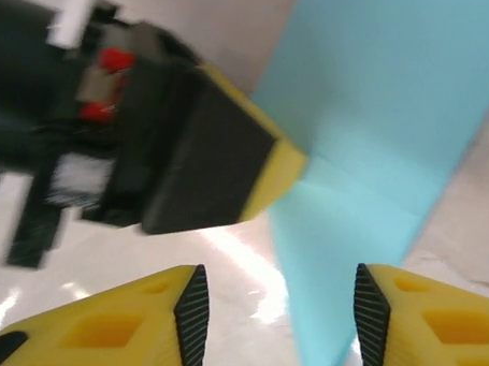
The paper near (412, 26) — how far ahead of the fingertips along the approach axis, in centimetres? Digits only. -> 10.4
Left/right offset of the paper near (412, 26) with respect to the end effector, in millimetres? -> right 54
